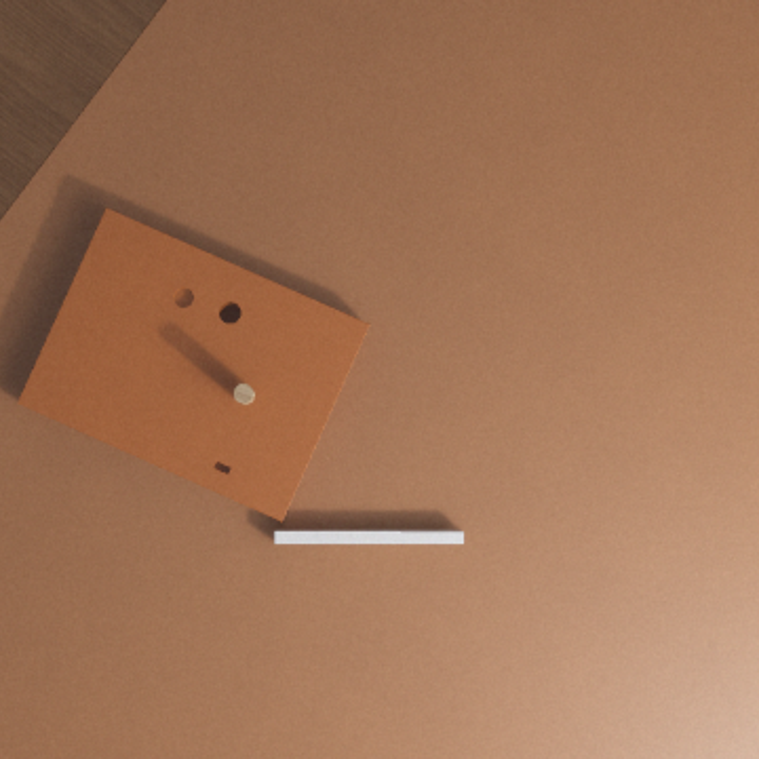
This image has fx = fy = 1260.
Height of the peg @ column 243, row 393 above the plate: 4 cm
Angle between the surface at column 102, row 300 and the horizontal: 0 deg
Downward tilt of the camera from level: 85 deg
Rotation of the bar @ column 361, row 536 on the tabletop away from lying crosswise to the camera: 0 deg
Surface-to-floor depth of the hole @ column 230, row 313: 2 cm
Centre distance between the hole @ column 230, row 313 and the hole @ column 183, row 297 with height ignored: 4 cm
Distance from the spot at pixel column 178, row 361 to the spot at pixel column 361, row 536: 19 cm
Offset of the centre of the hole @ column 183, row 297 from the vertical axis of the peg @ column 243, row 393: 9 cm
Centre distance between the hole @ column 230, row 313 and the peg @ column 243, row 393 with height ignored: 6 cm
